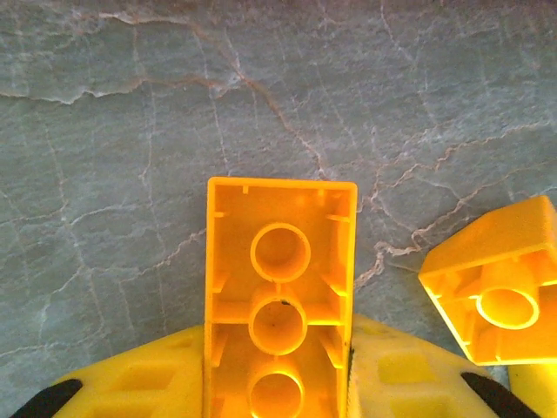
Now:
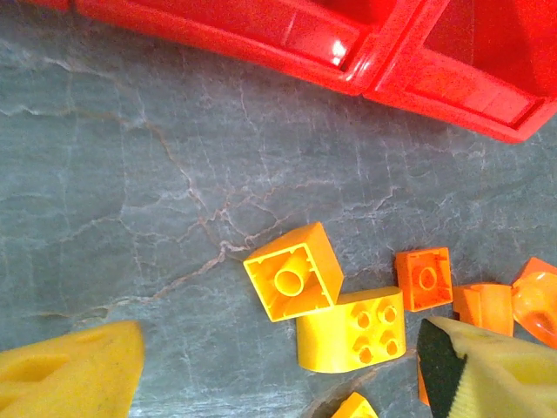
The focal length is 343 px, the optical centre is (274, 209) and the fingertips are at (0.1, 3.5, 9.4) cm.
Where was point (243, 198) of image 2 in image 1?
[402, 173]
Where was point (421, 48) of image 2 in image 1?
out of view
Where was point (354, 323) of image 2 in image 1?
out of view
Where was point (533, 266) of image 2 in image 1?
out of view
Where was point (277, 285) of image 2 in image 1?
[482, 311]
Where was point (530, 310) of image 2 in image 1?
out of view
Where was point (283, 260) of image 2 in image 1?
[492, 270]
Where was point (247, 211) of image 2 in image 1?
[411, 191]
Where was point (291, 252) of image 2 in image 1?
[513, 260]
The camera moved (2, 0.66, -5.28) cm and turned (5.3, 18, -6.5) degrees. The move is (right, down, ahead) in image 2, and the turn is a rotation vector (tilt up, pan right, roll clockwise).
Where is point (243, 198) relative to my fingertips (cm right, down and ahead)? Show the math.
Match in image 1: (402, 173)
Lens distortion: small
Without the rotation = (402, 173) rotated by (-5.3, -18, 6.5) degrees = (290, 214)
Shift in x = 290 − 243 = 47 px
Pixels from centre = 290 − 274 = 16 px
Depth = (focal length × move right − pixels from centre × move ahead) / shift = (343 × 2 − 16 × (-5.28)) / 47 = (686 − (-84.48)) / 47 = 770.48 / 47 = 16.4 cm
Right of the camera = (x − centre x) × depth / focal length = (243 − 274) × 16.4 / 343 = -1.5 cm
Down from the camera = (y − centre y) × depth / focal length = (198 − 209) × 16.4 / 343 = -0.5 cm
Offset = (right, down, depth) − fingertips = (-1.5, -0.5, 16.4) − (0.1, 3.5, 9.4) = (-1.6, -4.0, 7.0) cm
If I closed now, would that point be between the fingertips? no
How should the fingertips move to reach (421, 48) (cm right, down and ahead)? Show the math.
Match in image 1: out of view, so can't triangulate
Estimated depth ≈ 14.7 cm
Right of the camera = (x − centre x) × depth / focal length = (421 − 274) × 14.7 / 343 = 6.3 cm
Down from the camera = (y − centre y) × depth / focal length = (48 − 209) × 14.7 / 343 = -6.9 cm
Offset = (right, down, depth) − fingertips = (6.3, -6.9, 14.7) − (0.1, 3.5, 9.4) = (6.2, -10.4, 5.3) cm
If I closed now, would that point be between the fingertips? no
